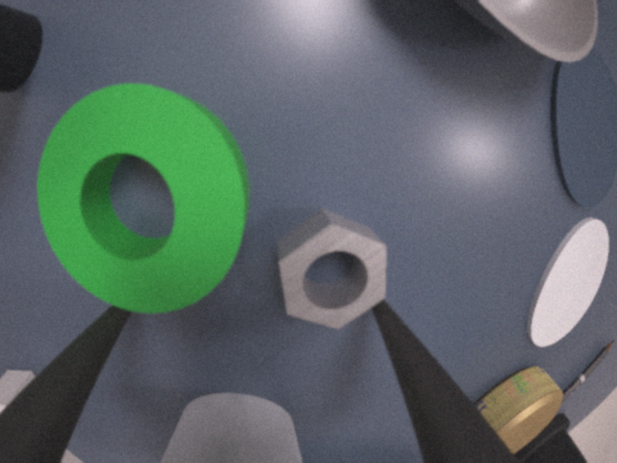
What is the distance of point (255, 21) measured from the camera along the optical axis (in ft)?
0.24

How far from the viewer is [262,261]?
0.10 meters

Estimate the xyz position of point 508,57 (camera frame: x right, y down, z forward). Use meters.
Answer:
(0.084, -0.069, 0.085)

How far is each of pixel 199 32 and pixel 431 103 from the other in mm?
80

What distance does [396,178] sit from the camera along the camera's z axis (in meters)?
0.10

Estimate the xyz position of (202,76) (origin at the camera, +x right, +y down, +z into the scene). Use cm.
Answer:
(-3.2, -4.9, 7.8)

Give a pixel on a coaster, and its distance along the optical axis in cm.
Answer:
(568, 282), 12.6 cm

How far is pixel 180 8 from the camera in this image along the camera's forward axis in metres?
0.07

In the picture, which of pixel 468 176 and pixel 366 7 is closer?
pixel 366 7

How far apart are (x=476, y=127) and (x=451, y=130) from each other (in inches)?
0.48

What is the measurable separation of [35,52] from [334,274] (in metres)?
0.15

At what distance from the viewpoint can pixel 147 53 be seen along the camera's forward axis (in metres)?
0.07

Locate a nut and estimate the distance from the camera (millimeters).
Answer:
(342,291), 99 millimeters

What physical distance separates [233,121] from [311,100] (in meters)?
0.03

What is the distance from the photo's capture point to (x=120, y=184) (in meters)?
0.09

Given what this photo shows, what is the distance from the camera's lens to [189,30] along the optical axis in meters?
0.07

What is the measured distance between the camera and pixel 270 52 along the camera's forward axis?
3.07 inches

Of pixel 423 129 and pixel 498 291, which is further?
pixel 498 291

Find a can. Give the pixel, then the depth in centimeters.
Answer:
(521, 405), 12.5 centimeters
